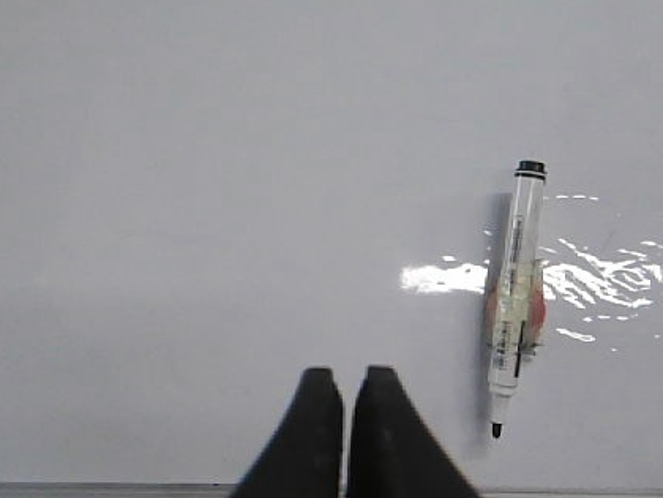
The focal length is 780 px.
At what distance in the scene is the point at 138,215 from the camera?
0.42 m

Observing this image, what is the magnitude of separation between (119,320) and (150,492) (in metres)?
0.09

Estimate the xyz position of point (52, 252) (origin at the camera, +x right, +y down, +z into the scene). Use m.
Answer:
(-0.148, 0.001, 0.419)

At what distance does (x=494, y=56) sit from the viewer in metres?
0.42

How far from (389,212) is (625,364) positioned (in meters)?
0.15

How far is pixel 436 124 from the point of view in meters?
0.42

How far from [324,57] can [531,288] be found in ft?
0.55

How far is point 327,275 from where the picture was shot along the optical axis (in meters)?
0.41

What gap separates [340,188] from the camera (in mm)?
418

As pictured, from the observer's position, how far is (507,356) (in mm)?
382

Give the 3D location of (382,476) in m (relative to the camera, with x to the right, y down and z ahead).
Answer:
(0.006, 0.024, 0.085)

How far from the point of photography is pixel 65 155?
1.392 feet

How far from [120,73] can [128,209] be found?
0.249 ft

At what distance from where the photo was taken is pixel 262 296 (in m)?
0.41

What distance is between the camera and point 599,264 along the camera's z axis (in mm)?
411

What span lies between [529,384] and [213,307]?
17.0 centimetres

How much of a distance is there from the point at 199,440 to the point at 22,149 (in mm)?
182

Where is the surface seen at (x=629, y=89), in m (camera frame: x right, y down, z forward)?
(0.162, -0.087, 0.419)
